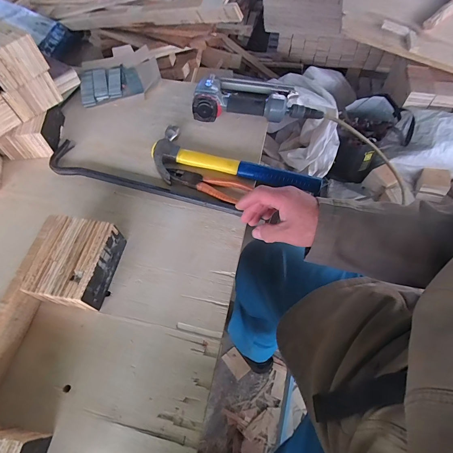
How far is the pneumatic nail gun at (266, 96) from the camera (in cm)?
62.3
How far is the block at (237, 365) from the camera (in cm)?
96.2
